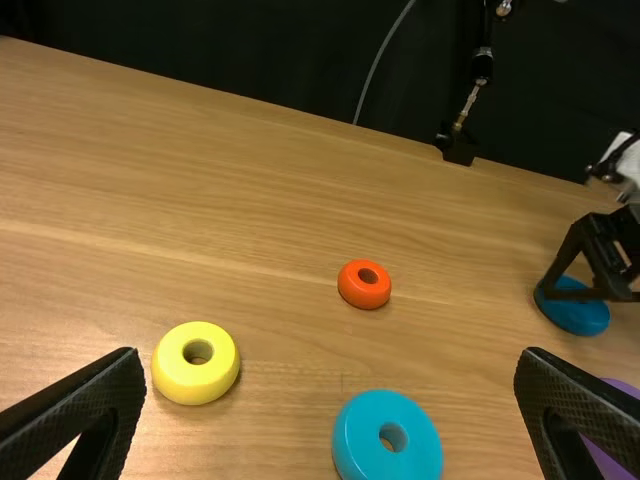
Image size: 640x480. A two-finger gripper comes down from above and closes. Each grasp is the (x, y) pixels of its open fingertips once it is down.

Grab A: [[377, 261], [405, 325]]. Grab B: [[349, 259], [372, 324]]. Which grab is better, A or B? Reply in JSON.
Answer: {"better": "B", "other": "slips"}

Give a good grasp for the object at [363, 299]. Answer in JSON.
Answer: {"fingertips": [[326, 272], [399, 307]]}

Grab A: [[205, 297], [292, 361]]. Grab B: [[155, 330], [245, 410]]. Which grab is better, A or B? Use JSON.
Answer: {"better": "B", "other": "misses"}

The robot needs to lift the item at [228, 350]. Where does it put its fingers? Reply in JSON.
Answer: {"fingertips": [[132, 370], [255, 372]]}

